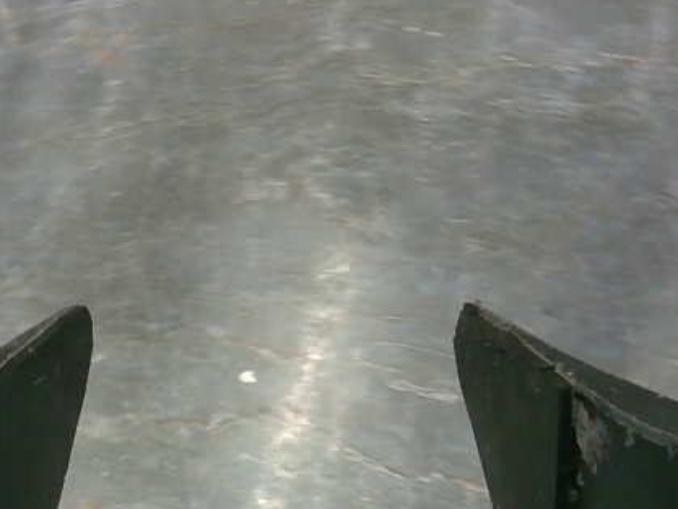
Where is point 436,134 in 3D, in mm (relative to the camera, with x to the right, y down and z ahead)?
(45, -57, 305)

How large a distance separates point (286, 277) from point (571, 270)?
5.26 inches

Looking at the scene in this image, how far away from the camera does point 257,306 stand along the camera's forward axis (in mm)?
330

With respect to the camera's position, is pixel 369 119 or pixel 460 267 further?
pixel 369 119

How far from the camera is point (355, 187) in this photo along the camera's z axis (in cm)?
31.7

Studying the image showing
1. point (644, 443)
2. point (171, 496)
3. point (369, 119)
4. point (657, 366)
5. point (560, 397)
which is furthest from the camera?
point (171, 496)

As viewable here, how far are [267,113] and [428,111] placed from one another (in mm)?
86

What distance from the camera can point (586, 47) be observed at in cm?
28.5

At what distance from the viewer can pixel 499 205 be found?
0.293 meters

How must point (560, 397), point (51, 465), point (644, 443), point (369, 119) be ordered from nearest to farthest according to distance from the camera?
point (644, 443), point (560, 397), point (51, 465), point (369, 119)

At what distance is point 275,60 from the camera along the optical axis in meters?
0.337

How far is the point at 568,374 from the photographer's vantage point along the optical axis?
102 mm

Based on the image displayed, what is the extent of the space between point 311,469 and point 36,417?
221 mm

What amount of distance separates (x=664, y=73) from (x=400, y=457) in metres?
0.202

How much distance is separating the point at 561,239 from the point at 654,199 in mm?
39

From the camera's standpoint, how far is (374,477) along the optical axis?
302 mm

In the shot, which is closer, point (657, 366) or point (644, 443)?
point (644, 443)

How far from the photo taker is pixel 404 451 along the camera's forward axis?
0.299 m

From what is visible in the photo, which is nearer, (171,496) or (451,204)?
(451,204)

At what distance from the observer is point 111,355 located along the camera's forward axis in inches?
14.16

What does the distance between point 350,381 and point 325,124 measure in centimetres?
12.9

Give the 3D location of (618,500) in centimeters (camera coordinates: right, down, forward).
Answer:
(3.5, 3.1, 8.3)

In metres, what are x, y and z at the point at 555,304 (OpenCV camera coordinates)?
(0.092, 0.021, 0.282)
